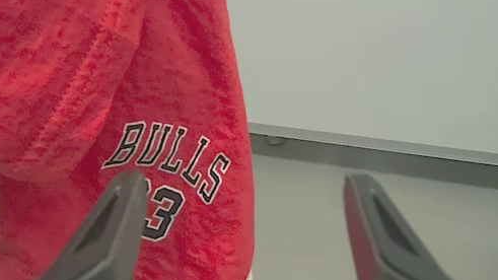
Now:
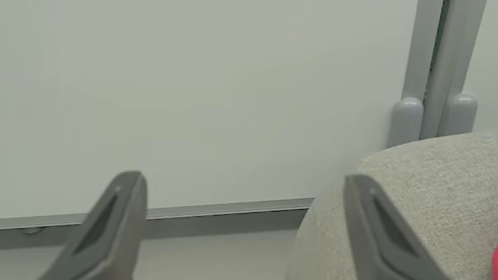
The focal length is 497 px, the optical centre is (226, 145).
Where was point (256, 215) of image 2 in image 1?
out of view
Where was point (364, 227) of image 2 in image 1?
on the gripper
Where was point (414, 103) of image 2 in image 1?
out of view
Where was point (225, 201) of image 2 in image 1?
[481, 149]
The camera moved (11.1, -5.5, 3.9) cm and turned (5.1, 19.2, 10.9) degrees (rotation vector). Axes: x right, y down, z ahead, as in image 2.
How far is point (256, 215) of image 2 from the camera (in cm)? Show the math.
Match in image 1: out of view, so can't triangulate
Depth ≈ 81.2 cm
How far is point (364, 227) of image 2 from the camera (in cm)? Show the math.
Match in image 1: it moves with the camera, so can't triangulate
Depth ≈ 9.4 cm
